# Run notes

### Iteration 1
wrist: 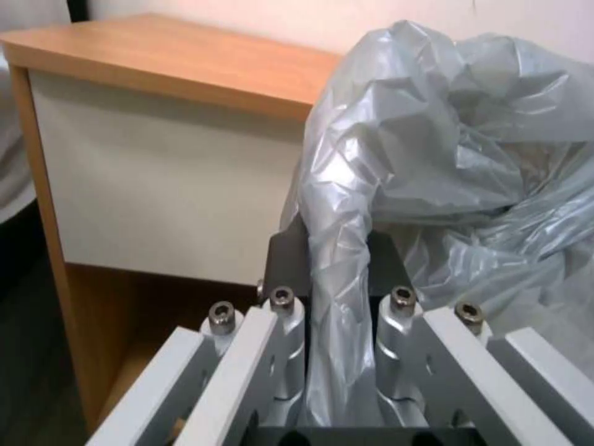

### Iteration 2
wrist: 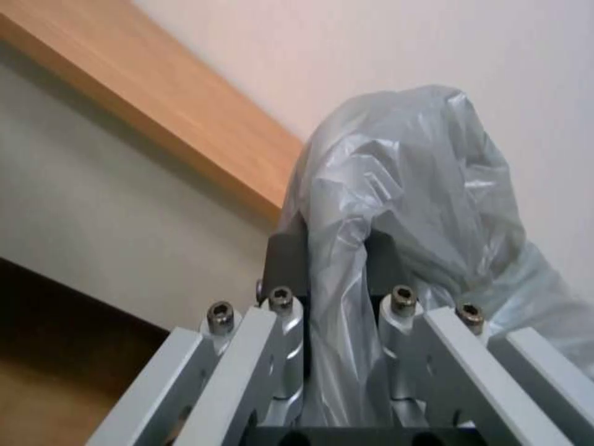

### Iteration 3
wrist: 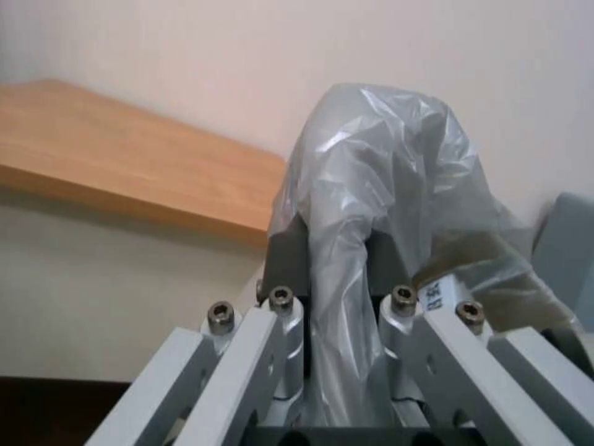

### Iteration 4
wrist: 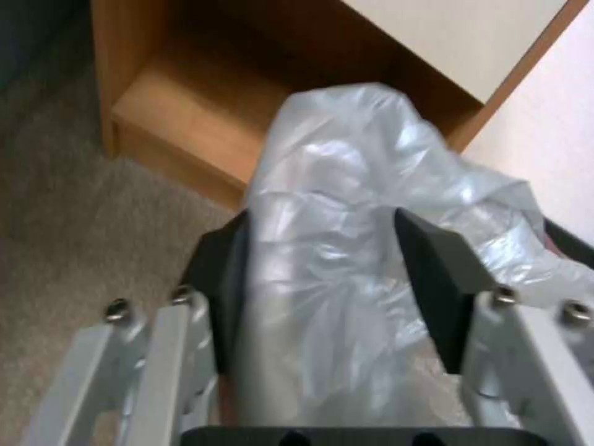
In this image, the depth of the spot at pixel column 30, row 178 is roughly 0.360 meters.
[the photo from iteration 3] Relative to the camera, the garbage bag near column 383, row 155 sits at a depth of 0.117 meters.
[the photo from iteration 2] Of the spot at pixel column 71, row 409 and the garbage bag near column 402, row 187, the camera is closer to the garbage bag near column 402, row 187.
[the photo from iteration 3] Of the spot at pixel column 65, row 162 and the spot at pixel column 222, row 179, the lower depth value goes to the spot at pixel column 65, row 162.
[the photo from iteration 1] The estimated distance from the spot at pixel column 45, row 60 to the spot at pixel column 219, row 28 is 0.339 meters.
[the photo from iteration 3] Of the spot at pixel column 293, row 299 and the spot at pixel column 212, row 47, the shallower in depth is the spot at pixel column 293, row 299.
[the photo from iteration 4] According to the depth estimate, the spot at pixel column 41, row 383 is 0.282 meters from the camera.
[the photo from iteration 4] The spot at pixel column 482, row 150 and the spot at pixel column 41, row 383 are 0.805 meters apart.
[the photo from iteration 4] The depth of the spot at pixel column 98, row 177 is 0.394 meters.
